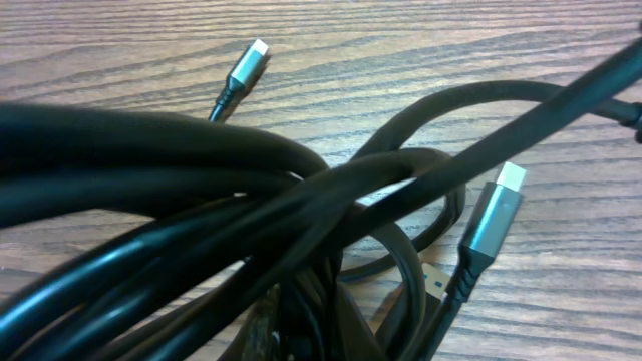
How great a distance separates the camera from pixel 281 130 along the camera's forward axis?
171 mm

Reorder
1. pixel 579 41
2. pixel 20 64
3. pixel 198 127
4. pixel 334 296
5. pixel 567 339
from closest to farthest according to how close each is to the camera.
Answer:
pixel 198 127, pixel 334 296, pixel 567 339, pixel 579 41, pixel 20 64

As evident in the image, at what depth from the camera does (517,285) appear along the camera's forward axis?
0.142m

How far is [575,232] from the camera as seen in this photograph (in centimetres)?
14.6

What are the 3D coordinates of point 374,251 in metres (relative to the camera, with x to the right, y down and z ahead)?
(0.026, 0.033, 0.151)

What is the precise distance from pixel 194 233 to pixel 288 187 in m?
0.023

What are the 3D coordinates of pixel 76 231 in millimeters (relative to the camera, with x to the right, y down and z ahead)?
(-123, 27, 164)

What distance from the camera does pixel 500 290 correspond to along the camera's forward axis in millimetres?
142

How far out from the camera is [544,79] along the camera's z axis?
6.63 inches

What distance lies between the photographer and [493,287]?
14.3 cm

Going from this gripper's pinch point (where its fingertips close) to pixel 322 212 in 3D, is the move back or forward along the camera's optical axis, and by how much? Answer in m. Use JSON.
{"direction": "back", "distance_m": 0.020}

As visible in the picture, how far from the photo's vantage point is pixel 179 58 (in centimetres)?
18.9

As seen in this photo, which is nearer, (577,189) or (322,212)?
(322,212)

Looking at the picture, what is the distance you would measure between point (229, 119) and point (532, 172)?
155mm

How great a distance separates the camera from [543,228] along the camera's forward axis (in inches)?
5.82

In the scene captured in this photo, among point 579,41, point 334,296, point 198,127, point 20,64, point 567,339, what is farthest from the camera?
point 20,64

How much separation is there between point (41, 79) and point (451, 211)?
0.242m

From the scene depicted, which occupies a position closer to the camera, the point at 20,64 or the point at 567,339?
the point at 567,339

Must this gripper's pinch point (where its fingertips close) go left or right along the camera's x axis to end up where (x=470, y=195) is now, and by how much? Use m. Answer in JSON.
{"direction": "right", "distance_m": 0.073}

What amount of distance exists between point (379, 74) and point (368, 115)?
2.5cm

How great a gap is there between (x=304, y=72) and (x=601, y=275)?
6.70 inches

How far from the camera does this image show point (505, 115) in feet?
0.539

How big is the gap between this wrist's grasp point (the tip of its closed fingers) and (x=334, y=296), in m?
0.014

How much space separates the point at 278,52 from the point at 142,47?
0.083 m

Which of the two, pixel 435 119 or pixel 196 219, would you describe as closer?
pixel 196 219

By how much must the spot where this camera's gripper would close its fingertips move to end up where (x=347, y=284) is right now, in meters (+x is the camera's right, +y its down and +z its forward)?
(0.014, 0.013, 0.052)

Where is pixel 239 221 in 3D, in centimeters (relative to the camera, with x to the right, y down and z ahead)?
(-1.6, 0.9, 6.8)
